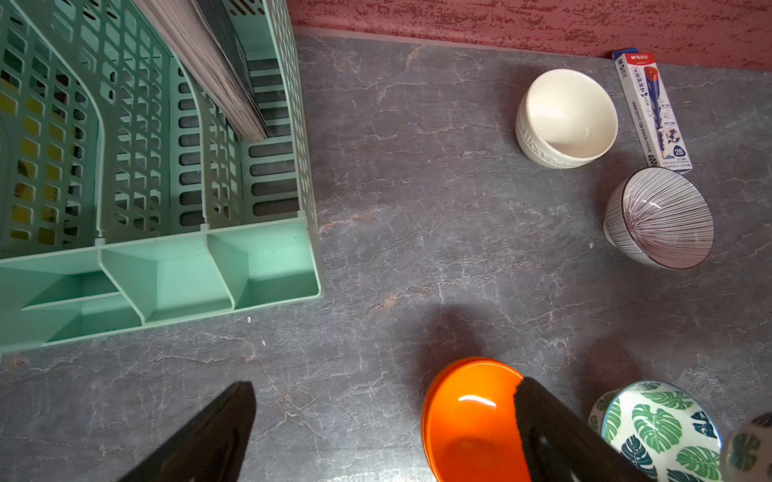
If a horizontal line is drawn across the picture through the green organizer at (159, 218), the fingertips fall below it.
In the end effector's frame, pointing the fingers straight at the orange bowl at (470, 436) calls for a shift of 0.088 m right and 0.200 m down.
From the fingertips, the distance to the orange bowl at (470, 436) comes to 0.238 m.
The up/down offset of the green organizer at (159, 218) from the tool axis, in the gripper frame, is 0.027 m down.
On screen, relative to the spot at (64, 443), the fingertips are higher.
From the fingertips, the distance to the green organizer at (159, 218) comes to 0.324 m.
